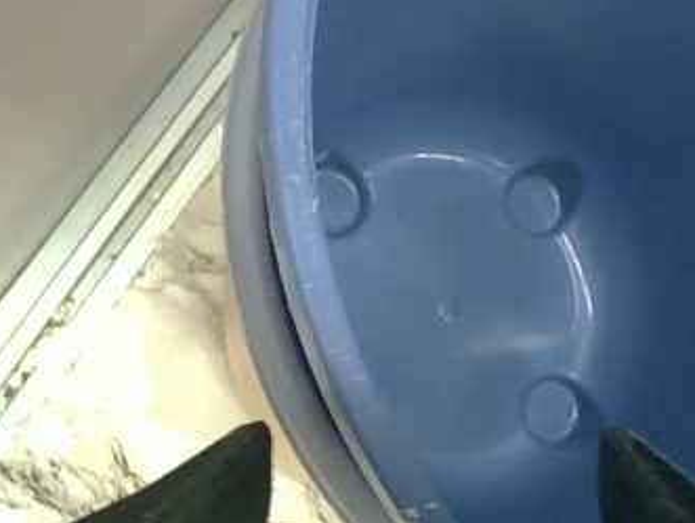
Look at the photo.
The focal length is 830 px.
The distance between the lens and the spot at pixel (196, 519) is 4.2 inches.
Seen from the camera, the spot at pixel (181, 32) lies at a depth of 18.3 inches.
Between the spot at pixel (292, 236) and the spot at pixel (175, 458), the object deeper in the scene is the spot at pixel (175, 458).
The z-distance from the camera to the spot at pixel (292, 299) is 5.0 inches.
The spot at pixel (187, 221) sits 18.3 inches from the camera.
